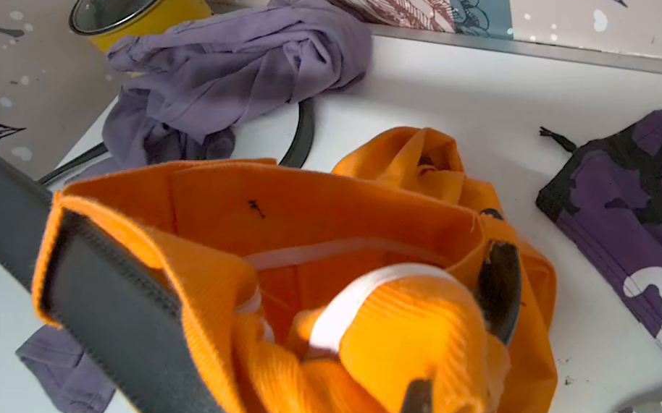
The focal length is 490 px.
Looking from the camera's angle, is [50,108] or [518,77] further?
[50,108]

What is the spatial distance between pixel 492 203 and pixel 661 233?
0.155 m

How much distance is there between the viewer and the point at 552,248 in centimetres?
44.5

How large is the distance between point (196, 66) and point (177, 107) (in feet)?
0.181

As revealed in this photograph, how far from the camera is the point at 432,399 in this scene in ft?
0.290

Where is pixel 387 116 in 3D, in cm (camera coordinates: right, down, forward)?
(7.3, -10.8, 60.8)

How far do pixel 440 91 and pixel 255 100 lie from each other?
225 millimetres

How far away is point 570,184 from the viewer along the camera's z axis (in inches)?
17.79

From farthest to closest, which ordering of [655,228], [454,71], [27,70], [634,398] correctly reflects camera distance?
[27,70] → [454,71] → [655,228] → [634,398]

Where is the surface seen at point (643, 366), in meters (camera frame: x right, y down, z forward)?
(0.254, 0.123, 0.372)

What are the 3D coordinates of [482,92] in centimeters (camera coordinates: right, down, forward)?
(18.5, -13.0, 56.2)

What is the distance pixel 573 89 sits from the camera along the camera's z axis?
50.7cm

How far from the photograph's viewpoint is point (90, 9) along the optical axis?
77.4 cm

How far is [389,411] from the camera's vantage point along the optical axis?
3.94 inches

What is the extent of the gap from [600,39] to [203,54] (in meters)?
0.495

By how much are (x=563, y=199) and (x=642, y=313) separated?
0.395 feet

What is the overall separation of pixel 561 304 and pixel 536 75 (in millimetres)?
260

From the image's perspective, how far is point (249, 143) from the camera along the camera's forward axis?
68.4 cm

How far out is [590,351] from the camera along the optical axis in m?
0.396

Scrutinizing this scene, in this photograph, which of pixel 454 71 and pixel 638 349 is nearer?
pixel 638 349

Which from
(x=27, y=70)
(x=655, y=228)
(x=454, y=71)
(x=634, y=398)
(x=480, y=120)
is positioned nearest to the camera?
(x=634, y=398)

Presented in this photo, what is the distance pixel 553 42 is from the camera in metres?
0.571
